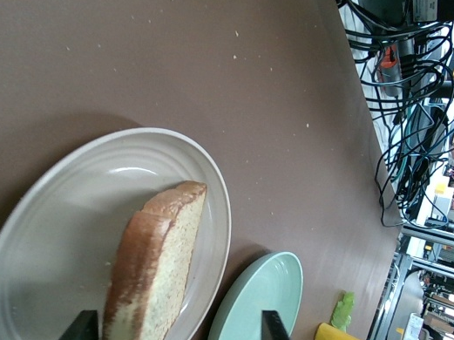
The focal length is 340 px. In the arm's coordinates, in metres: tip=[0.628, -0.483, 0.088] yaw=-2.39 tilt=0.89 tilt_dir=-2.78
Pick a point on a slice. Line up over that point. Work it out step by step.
Slice: pixel (155, 251)
Going straight down, the gripper lands at: (156, 306)
Offset right in the image: about -0.007 m
Offset up in the image: about 0.041 m
Image right, in the arm's axes = (cos(yaw), sin(yaw)) = (cos(-2.39), sin(-2.39)) = (-0.731, -0.683)
Image up, in the arm's axes = (-sin(yaw), cos(yaw)) = (0.683, -0.731)
Move = offset right * image right + offset up * image up = -0.007 * (-0.731, -0.683) + 0.041 * (0.683, -0.731) = (0.033, -0.025) m
Goal = tip + move = (0.628, -0.483) + (0.033, -0.025) = (0.661, -0.508) m
Length of the move = sqrt(0.033^2 + (-0.025)^2) = 0.041 m
Lined up to begin with (within 0.02 m)? 0.041 >= 0.02, so no
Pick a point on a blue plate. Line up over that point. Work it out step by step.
Blue plate: pixel (271, 282)
Going straight down, the gripper lands at: (156, 306)
Offset right in the image: about 0.237 m
Offset up in the image: about -0.152 m, ignoring height (the point only appears above the landing spot because of the viewpoint)
Image right, in the arm's axes = (cos(yaw), sin(yaw)) = (cos(-2.39), sin(-2.39)) = (-0.731, -0.683)
Image up, in the arm's axes = (-sin(yaw), cos(yaw)) = (0.683, -0.731)
Move = offset right * image right + offset up * image up = 0.237 * (-0.731, -0.683) + (-0.152) * (0.683, -0.731) = (-0.277, -0.051) m
Goal = tip + move = (0.628, -0.483) + (-0.277, -0.051) = (0.351, -0.534) m
Length of the move = sqrt((-0.277)^2 + (-0.051)^2) = 0.282 m
Lined up to begin with (within 0.02 m)? 0.282 >= 0.02, so no
